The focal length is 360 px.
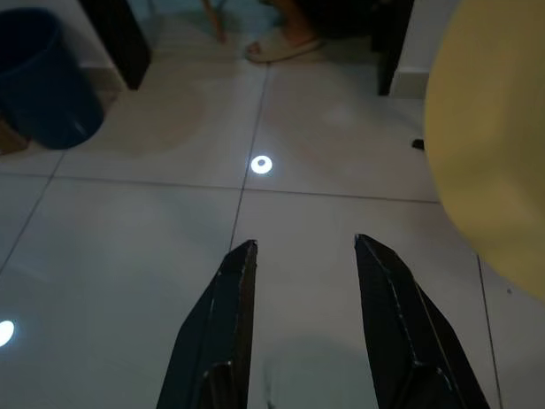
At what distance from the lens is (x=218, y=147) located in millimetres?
997

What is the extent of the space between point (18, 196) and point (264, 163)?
0.672 meters

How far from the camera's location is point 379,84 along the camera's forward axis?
106.3cm

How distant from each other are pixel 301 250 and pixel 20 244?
2.297 feet

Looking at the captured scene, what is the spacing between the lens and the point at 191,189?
36.82 inches

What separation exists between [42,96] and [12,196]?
28.7 centimetres

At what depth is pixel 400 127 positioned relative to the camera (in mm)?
969

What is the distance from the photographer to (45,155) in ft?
3.430

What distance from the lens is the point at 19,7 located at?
3.156 ft

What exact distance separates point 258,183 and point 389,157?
13.48 inches

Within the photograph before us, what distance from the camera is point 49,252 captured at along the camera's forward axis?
2.922 feet

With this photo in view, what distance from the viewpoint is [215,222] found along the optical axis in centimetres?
88.1

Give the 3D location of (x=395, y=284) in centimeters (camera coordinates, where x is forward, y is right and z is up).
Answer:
(8.0, 2.8, -1.8)

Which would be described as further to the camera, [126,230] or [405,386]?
[126,230]

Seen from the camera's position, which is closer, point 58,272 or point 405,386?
point 405,386

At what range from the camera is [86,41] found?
1022mm

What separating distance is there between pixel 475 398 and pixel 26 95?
1.083 metres

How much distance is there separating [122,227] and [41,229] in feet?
0.717

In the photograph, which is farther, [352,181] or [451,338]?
[352,181]

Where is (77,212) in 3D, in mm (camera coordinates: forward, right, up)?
(935, -501, -19)

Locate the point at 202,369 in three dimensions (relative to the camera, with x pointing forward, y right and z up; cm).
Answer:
(6.5, -1.3, -3.0)
